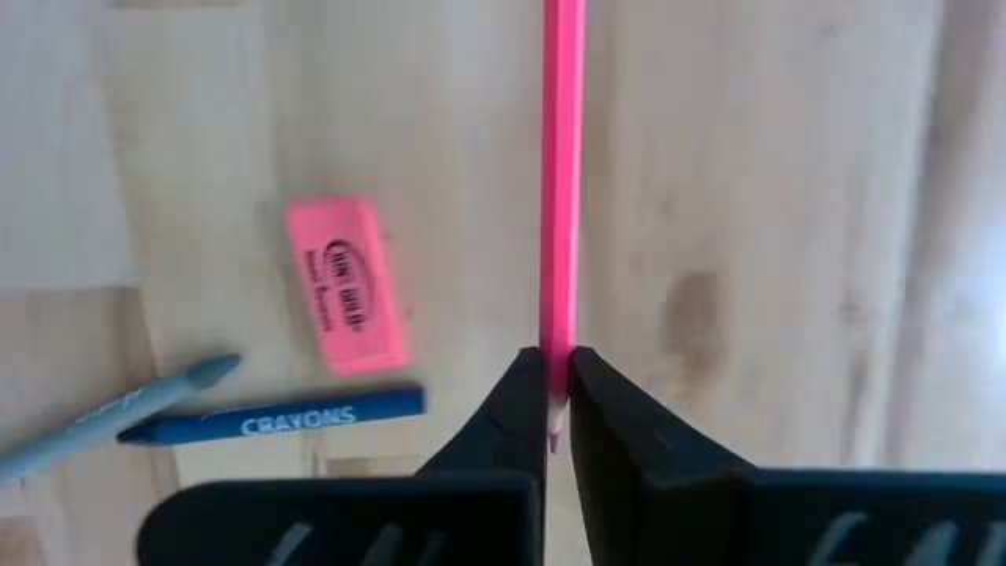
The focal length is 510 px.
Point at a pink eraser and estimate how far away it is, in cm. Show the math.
Pixel: (348, 285)
Edge pixels: (327, 199), (366, 372)
Span in the image = √((366 − 327)² + (372 − 199)²) = 177 px
Actual span ≈ 4.9 cm
Depth = focal length × actual span / span in the image = 510 × 4.9 / 177 = 14.1 cm
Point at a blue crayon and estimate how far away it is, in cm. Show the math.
Pixel: (272, 418)
Edge pixels: (118, 437), (424, 401)
Span in the image = √((424 − 118)² + (437 − 401)²) = 308 px
Actual span ≈ 8.7 cm
Depth = focal length × actual span / span in the image = 510 × 8.7 / 308 = 14.4 cm
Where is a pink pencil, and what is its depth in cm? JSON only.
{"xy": [561, 173], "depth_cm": 9.6}
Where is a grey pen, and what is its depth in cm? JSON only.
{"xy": [117, 414], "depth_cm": 14.0}
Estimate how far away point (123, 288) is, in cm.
13.7
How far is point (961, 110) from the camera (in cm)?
14.3
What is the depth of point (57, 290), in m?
0.14
